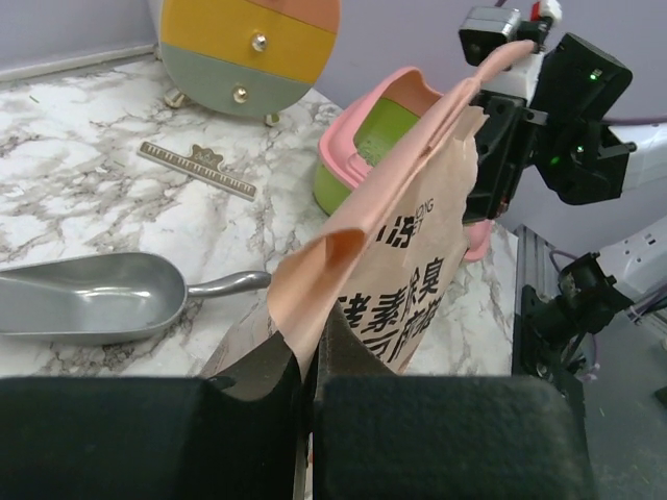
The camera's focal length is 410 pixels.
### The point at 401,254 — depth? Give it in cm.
about 15.2 cm

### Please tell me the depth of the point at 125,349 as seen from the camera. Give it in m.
about 0.339 m

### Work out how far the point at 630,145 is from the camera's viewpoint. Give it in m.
about 0.385 m

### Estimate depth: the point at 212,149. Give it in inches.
about 21.9 in

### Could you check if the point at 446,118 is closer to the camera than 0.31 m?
yes

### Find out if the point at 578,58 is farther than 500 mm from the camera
no

